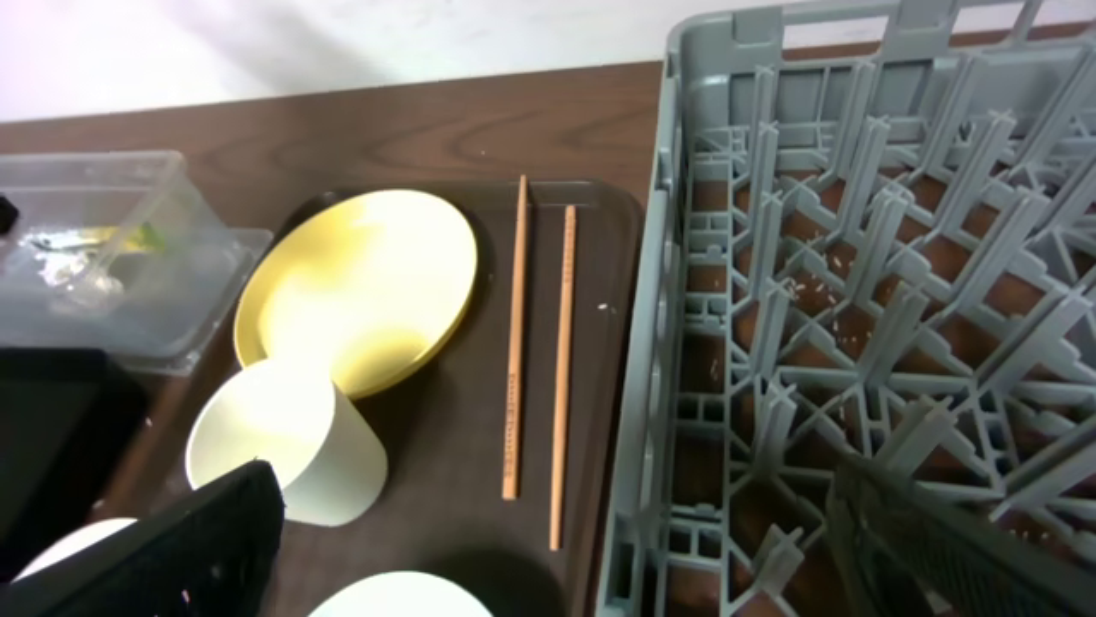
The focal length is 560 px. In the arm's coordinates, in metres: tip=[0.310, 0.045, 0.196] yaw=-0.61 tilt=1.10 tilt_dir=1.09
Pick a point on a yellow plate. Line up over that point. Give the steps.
Yellow plate: pixel (360, 288)
Spot straight below the gripper: below the picture
Gap right in the picture ~ -0.190 m
Gap up in the picture ~ 0.233 m
Picture right, in the arm's axes = (cos(yaw), sin(yaw)) = (cos(-0.61), sin(-0.61)) = (0.820, -0.573)
Picture up, in the arm's axes = (-sin(yaw), cos(yaw)) = (0.573, 0.820)
Move = gap right * picture right + gap up * picture up = -0.190 * (0.820, -0.573) + 0.233 * (0.573, 0.820) = (-0.022, 0.300) m
Target = tip + move = (0.310, 0.045) + (-0.022, 0.300) = (0.288, 0.345) m
Distance to move = sqrt((-0.022)**2 + 0.300**2) = 0.301 m
Lined up to begin with (within 0.02 m)? 0.301 >= 0.02, so no
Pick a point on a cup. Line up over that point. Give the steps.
Cup: pixel (279, 419)
Spot straight below the gripper: below the picture
Gap right in the picture ~ -0.174 m
Gap up in the picture ~ 0.097 m
Picture right, in the arm's axes = (cos(yaw), sin(yaw)) = (cos(-0.61), sin(-0.61)) = (0.820, -0.573)
Picture up, in the arm's axes = (-sin(yaw), cos(yaw)) = (0.573, 0.820)
Move = gap right * picture right + gap up * picture up = -0.174 * (0.820, -0.573) + 0.097 * (0.573, 0.820) = (-0.087, 0.179) m
Target = tip + move = (0.310, 0.045) + (-0.087, 0.179) = (0.223, 0.224) m
Distance to move = sqrt((-0.087)**2 + 0.179**2) = 0.199 m
Lined up to begin with (within 0.02 m)? 0.199 >= 0.02, so no
